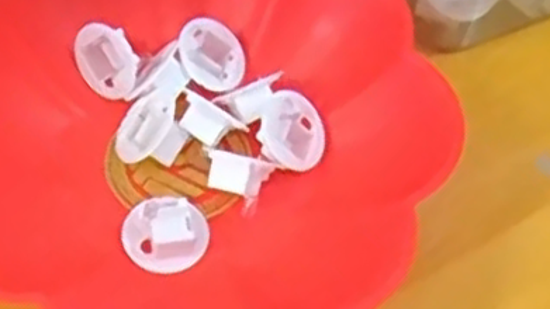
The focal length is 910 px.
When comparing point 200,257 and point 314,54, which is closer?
point 200,257

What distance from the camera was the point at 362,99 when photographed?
37.8 centimetres

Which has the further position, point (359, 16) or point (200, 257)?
point (359, 16)

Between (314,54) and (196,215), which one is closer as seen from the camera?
(196,215)

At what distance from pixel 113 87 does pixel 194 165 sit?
5.1cm

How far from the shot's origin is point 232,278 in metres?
0.34

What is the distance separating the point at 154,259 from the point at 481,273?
128mm

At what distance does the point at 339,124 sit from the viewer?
378 millimetres

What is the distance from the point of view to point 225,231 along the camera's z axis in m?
0.36

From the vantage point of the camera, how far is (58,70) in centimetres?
38.5

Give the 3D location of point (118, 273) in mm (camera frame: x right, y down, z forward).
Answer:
(-59, 45, 341)

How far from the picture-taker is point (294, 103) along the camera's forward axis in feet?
1.22

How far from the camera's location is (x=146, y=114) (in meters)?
0.37

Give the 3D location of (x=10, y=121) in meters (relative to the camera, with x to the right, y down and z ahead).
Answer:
(-0.102, -0.013, 0.350)

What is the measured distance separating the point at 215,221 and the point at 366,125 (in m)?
0.07

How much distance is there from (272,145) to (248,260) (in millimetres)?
48

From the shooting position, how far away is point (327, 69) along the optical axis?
0.39 m

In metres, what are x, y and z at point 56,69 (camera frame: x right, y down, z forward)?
(-0.093, -0.036, 0.385)

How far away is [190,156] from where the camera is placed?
376 mm

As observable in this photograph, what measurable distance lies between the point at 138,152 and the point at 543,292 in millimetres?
170

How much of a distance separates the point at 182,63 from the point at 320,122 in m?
0.06
